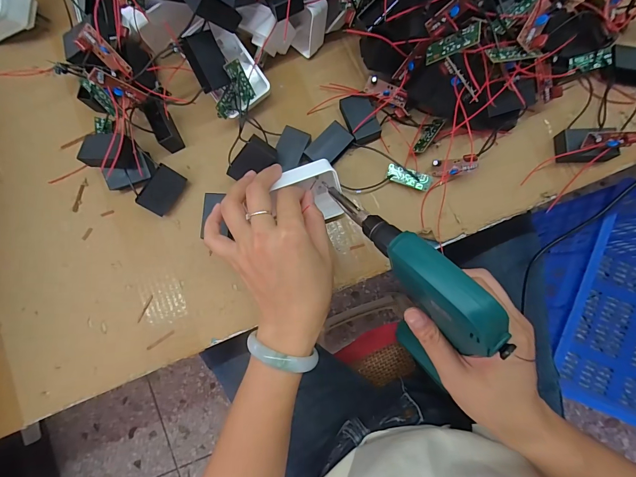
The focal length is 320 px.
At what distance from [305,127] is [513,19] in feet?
0.665

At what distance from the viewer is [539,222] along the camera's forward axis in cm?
93.5

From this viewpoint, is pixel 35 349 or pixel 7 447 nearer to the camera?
pixel 35 349

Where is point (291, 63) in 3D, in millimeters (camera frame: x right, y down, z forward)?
(-30, -198, 363)

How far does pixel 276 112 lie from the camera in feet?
1.165

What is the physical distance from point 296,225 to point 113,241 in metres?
0.233

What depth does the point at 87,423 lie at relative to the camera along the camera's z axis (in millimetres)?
1074

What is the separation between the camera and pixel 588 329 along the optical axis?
0.993 metres

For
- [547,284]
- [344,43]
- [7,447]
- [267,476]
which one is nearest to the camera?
[267,476]

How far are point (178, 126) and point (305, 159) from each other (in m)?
0.157

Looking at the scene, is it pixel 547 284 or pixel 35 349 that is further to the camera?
pixel 547 284

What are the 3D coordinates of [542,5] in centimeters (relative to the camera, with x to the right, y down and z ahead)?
(17.9, -18.7, 25.6)

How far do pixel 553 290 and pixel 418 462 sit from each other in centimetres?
63.5

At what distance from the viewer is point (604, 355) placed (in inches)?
38.52

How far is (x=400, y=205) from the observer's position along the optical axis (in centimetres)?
33.6

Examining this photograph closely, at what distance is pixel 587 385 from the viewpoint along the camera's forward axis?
963 millimetres

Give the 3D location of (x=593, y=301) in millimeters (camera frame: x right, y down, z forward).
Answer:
(855, 194, 995)

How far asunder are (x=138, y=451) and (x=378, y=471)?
1124 millimetres

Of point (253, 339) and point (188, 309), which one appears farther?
point (188, 309)

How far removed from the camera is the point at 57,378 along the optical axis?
1.089 ft

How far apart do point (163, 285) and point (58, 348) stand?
0.127 m

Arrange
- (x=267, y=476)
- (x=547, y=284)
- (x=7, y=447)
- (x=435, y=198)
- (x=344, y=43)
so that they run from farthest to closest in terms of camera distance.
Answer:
(x=7, y=447)
(x=547, y=284)
(x=344, y=43)
(x=435, y=198)
(x=267, y=476)

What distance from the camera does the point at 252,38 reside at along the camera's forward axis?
0.329 metres
